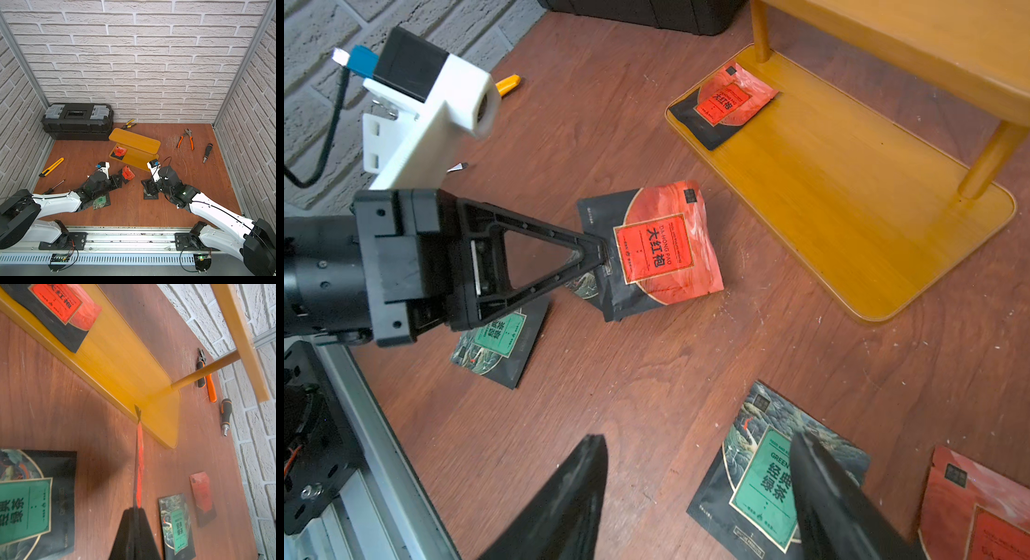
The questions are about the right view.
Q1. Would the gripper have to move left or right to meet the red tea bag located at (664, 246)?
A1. Looks like left.

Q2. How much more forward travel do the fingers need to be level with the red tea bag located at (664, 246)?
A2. 15.7 cm in the pointing direction.

